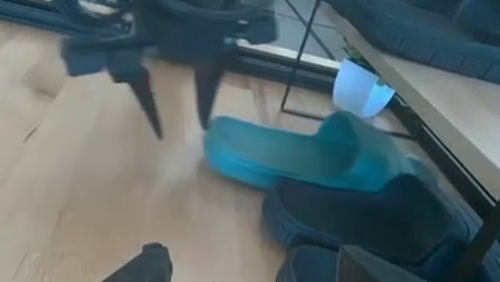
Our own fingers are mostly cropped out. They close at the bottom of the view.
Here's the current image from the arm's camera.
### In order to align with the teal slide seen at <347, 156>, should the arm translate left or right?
right

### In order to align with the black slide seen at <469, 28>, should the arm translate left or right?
right

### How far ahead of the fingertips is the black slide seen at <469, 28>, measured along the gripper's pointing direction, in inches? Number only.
13.1

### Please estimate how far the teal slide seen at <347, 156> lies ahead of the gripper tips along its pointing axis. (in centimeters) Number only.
36.1

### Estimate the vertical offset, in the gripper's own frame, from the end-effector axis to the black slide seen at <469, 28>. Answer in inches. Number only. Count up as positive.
2.6

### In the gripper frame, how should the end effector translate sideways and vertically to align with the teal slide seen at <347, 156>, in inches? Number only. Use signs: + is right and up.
5.3, -2.4

